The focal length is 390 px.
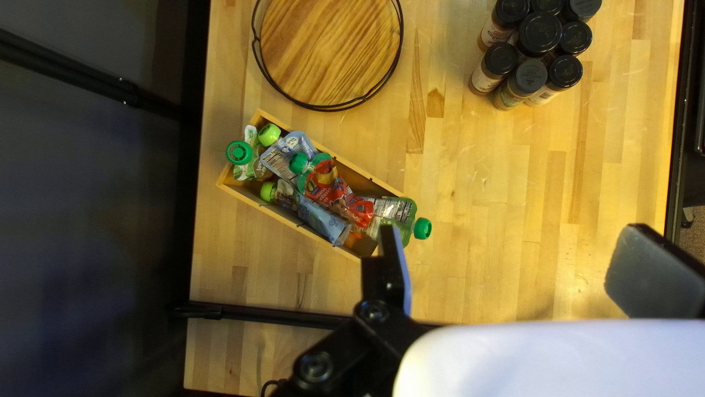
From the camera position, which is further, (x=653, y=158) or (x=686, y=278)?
(x=653, y=158)

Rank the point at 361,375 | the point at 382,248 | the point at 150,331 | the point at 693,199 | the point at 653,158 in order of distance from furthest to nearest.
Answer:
the point at 150,331 > the point at 693,199 > the point at 653,158 > the point at 382,248 > the point at 361,375

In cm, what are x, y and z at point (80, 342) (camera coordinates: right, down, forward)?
(-43.9, 22.3, 62.7)

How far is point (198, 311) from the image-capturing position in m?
0.644

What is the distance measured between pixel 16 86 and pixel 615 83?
87.3 cm

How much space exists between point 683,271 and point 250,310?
63.0 centimetres

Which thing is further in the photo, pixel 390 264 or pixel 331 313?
pixel 331 313

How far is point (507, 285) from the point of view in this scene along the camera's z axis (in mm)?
631

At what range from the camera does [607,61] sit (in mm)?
612

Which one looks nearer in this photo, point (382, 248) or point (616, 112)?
point (382, 248)

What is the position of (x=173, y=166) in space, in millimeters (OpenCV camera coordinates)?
(-393, -87, 858)

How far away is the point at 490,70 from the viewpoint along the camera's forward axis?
524mm

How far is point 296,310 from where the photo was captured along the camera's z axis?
66.4 cm

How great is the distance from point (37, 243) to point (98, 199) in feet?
0.414

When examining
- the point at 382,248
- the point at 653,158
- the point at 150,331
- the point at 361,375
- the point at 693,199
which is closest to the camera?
the point at 361,375

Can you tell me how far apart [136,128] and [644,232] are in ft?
2.656

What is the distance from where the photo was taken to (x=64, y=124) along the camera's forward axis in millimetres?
588

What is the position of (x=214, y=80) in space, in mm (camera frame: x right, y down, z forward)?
(-236, -219, 671)

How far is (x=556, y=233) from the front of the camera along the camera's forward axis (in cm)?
62.2

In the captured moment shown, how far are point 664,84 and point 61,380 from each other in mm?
1044

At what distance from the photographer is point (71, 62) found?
23.36 inches

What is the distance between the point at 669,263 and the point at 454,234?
52.0 centimetres

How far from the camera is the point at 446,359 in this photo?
0.074 meters
